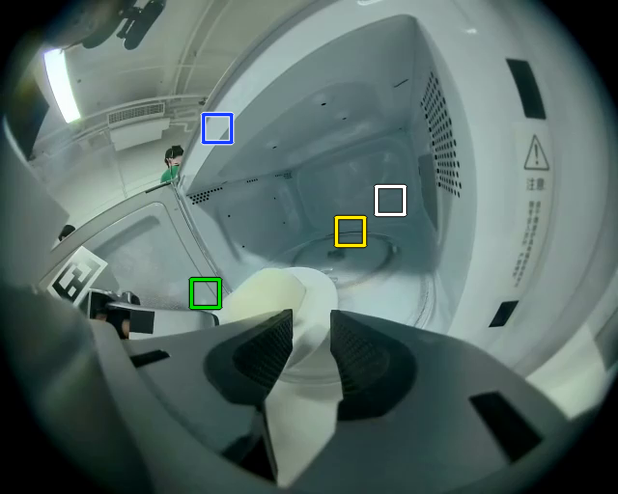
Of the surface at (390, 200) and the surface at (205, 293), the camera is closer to the surface at (205, 293).
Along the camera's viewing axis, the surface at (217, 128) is 7.9cm out.
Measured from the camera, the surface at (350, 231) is 31.6cm away.
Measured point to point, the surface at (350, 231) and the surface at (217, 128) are 29.0cm apart.
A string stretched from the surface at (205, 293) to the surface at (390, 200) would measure 37.9cm.
